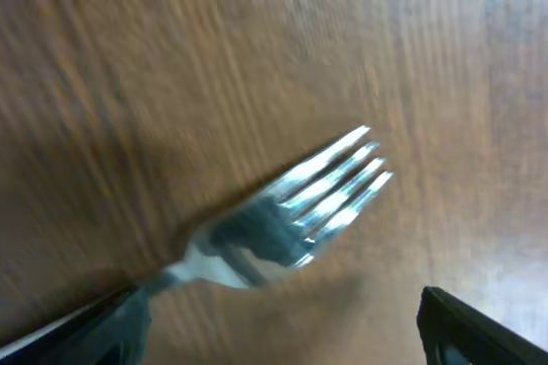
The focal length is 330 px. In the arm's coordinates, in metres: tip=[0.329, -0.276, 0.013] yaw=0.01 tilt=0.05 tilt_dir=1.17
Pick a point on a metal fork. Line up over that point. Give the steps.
Metal fork: pixel (282, 217)
Spot straight below the gripper: (277, 265)
Offset right in the image ≈ 0.001 m
Offset up in the image ≈ 0.019 m
Image right, in the arm's axes = (cos(yaw), sin(yaw)) = (cos(0.01), sin(0.01)) = (1.000, 0.010)
Image up, in the arm's axes = (-sin(yaw), cos(yaw)) = (-0.010, 1.000)
Move = offset right · image right + offset up · image up = 0.001 · (1.000, 0.010) + 0.019 · (-0.010, 1.000) = (0.001, 0.019) m
Goal = tip + move = (0.329, -0.276) + (0.001, 0.019) = (0.330, -0.257) m
Distance to move = √(0.001² + 0.019²) = 0.019 m
Lined up before the move (within 0.02 m)? 0.019 < 0.02, so yes
